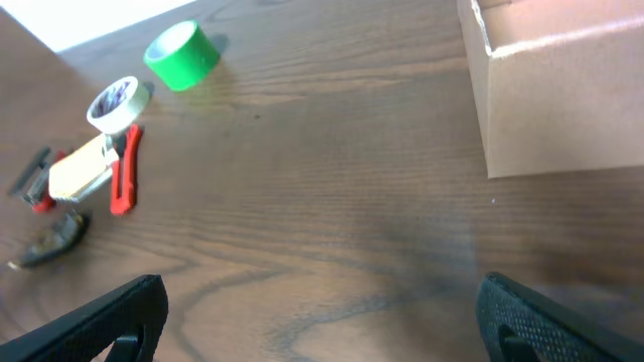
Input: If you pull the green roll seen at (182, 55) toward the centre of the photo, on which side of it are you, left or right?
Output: Right
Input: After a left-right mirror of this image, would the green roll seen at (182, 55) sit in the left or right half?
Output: Right
